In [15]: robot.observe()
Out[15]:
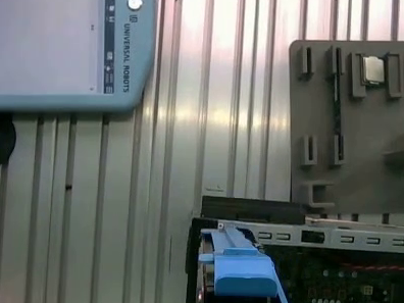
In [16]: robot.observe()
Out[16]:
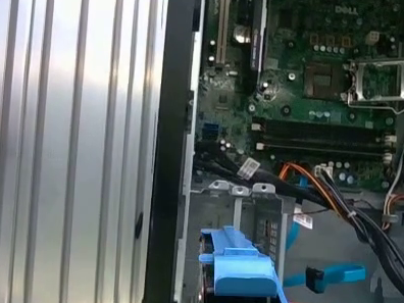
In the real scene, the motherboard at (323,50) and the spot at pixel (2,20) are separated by 36.7 cm, point to point.
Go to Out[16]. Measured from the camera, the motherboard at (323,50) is 45.7 cm away.
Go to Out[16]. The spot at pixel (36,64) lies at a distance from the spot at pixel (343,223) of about 39.8 cm.
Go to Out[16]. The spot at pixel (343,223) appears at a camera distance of 46.2 cm.
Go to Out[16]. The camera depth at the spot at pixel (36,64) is 47.5 cm.
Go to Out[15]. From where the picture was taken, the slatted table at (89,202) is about 49.9 cm away.
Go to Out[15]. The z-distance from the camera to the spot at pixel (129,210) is 49.9 cm.
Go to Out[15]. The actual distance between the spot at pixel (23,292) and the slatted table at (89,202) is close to 13.6 cm.
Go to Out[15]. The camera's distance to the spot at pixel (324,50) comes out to 51.5 cm.
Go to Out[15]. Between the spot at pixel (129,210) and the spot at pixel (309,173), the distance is 22.8 cm.
